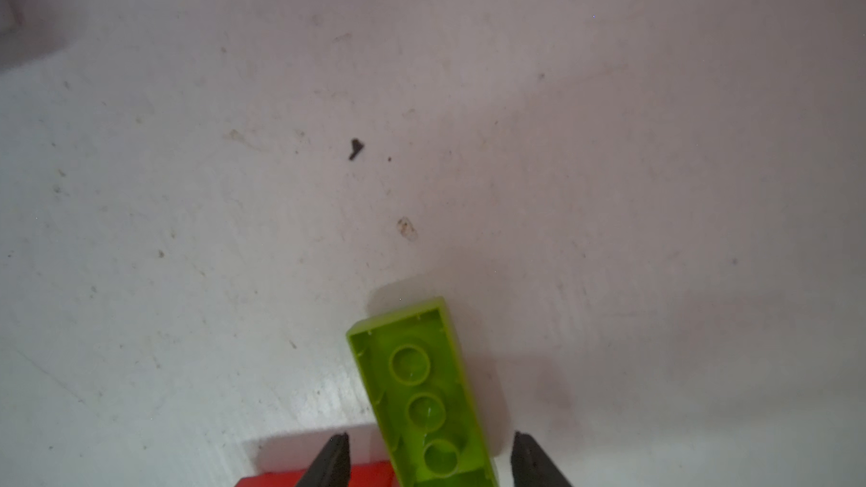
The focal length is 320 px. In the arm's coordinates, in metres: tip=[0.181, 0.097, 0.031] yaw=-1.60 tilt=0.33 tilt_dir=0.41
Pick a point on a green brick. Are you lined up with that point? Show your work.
Green brick: pixel (426, 405)
Going straight down, the gripper lands at: (428, 428)
Error right in the picture ≈ 0.000 m
Error up in the picture ≈ 0.007 m
Picture right, in the arm's axes = (cos(yaw), sin(yaw)) = (cos(-1.60), sin(-1.60)) = (-0.029, -1.000)
Picture up, in the arm's axes = (-sin(yaw), cos(yaw)) = (1.000, -0.029)
Move = error right × picture right + error up × picture up = 0.000 × (-0.029, -1.000) + 0.007 × (1.000, -0.029) = (0.007, 0.000) m
Goal = tip + move = (0.181, 0.097) + (0.007, 0.000) = (0.188, 0.097) m
Distance to move = √(0.007² + 0.000²) = 0.007 m
Lined up (within 0.02 m)? 0.007 < 0.02, so yes
